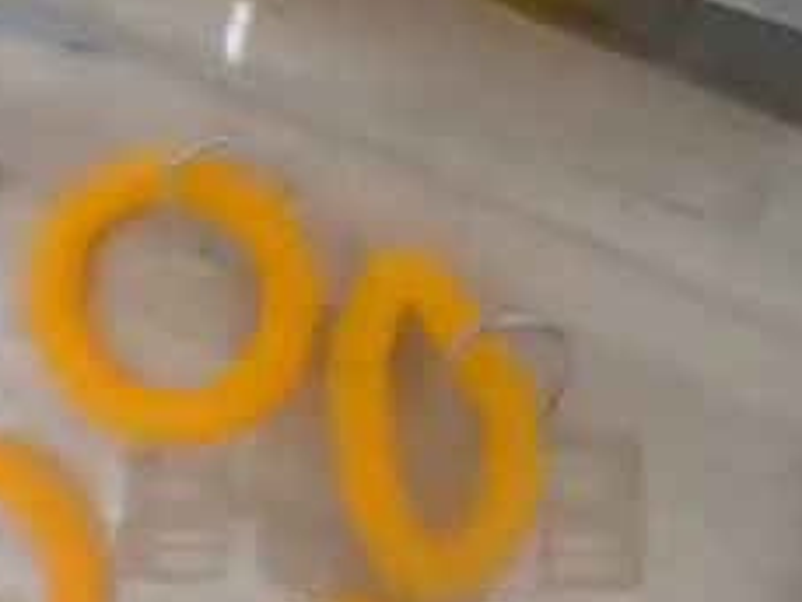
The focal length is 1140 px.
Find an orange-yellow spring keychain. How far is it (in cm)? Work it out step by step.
Position in the image: (439, 568)
Endpoints: (334, 427), (537, 427)
Apparent size = 537 - 334 = 203 px
Real size ≈ 3.8 cm
Depth = focal length * real size / apparent size = 1140 * 3.8 / 203 = 21.3 cm
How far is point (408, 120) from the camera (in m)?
0.206
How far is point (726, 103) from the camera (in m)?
0.203
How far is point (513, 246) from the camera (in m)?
0.207
